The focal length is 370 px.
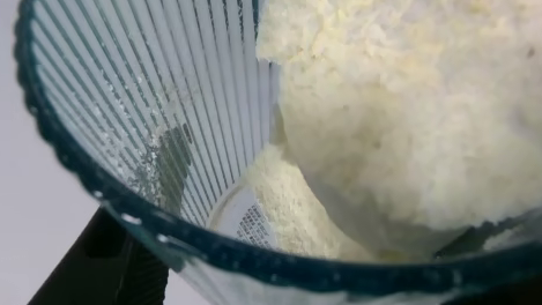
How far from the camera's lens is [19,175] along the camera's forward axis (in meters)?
0.412

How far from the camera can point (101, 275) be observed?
0.073 meters

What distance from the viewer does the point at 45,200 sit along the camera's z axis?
16.39 inches

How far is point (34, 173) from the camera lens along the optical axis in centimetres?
41.5

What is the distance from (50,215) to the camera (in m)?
0.417

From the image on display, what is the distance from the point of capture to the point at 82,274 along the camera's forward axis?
7.3cm

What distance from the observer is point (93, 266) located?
75mm
